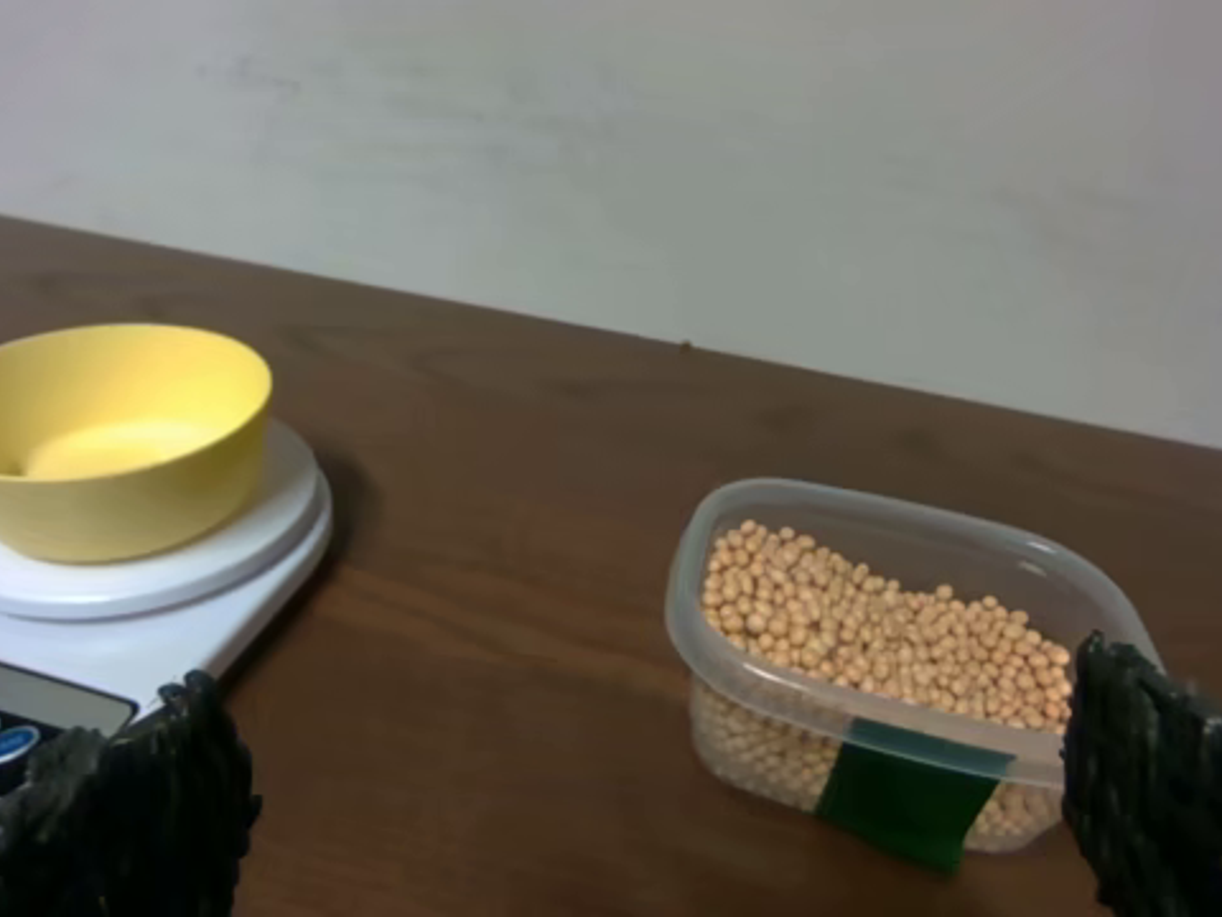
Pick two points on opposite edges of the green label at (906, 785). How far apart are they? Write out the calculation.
Actual size ≈ 4.5 cm
Endpoints: (839, 758), (976, 814)
Size in pixels = √((976 - 839)² + (814 - 758)²) = 148 px
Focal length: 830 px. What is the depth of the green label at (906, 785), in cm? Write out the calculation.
Distance from the camera = focal length × actual size / size in pixels = 830 × 4.5 / 148 = 25.2 cm
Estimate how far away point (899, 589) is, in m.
0.33
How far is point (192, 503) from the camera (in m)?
0.30
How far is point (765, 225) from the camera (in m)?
0.56
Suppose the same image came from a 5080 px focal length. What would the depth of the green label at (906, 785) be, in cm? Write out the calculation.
Distance from the camera = focal length × actual size / size in pixels = 5080 × 4.5 / 148 = 154.5 cm
